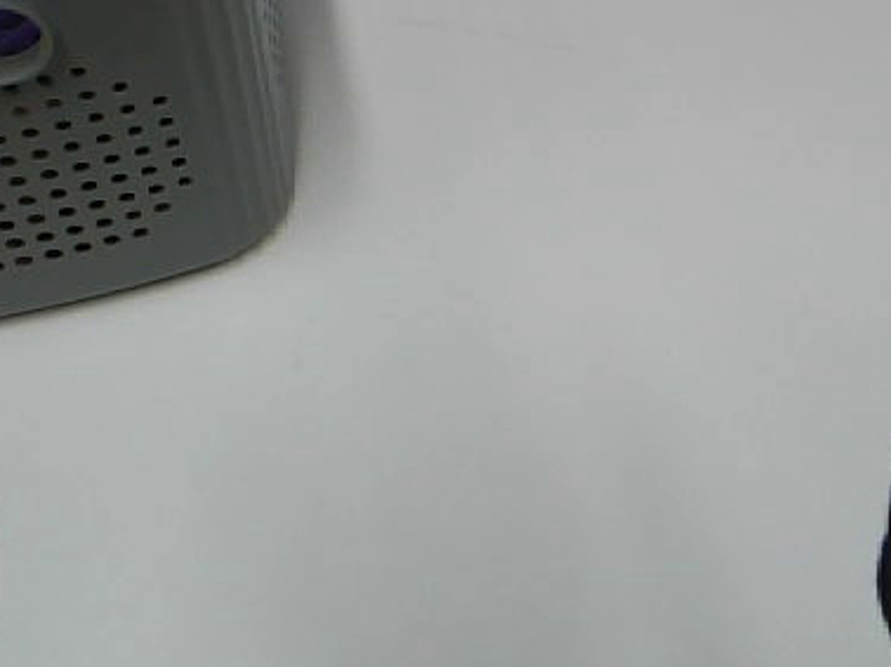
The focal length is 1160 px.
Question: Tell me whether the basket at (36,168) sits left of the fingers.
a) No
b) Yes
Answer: b

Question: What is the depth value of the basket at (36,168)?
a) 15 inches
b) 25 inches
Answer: a

